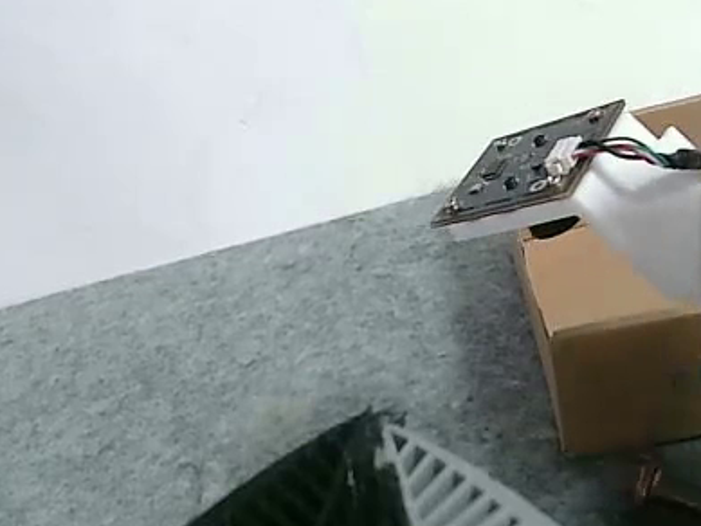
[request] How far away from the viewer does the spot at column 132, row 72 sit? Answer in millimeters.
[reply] 421
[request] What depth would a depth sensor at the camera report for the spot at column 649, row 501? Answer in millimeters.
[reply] 228
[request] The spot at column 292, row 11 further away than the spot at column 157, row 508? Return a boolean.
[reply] True
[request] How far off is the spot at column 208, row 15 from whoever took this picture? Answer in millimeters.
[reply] 408
